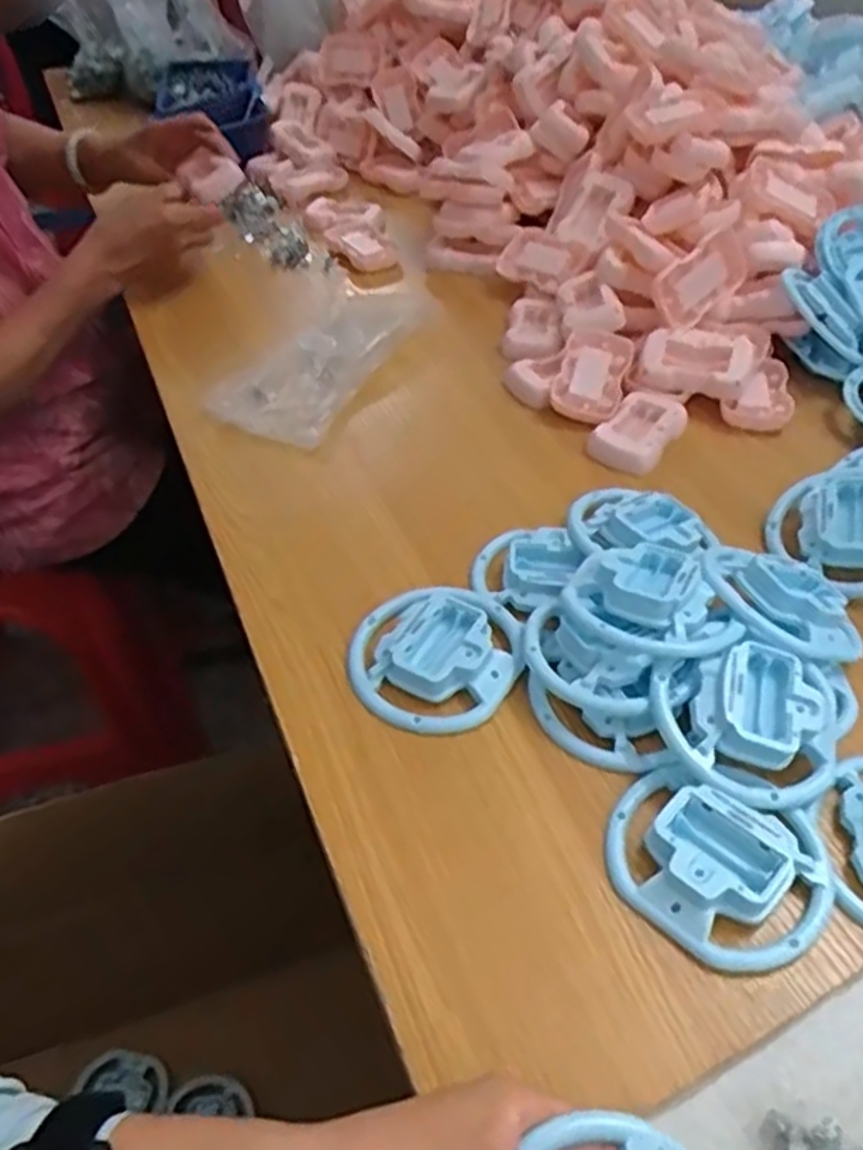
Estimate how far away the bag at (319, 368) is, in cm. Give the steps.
Opposite edges: (244, 431), (426, 296)
Physical size ≈ 19.9 cm
Apparent size = √((426 − 244)² + (431 − 296)²) = 227 px
Focal length ≈ 860 px
Distance = focal length × physical size / apparent size = 860 × 19.9 / 227 = 75.4 cm
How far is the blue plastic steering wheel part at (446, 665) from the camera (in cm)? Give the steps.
Opposite edges: (346, 660), (524, 660)
Physical size ≈ 10.4 cm
Apparent size = 524 − 346 = 178 px
Distance = focal length × physical size / apparent size = 860 × 10.4 / 178 = 50.2 cm
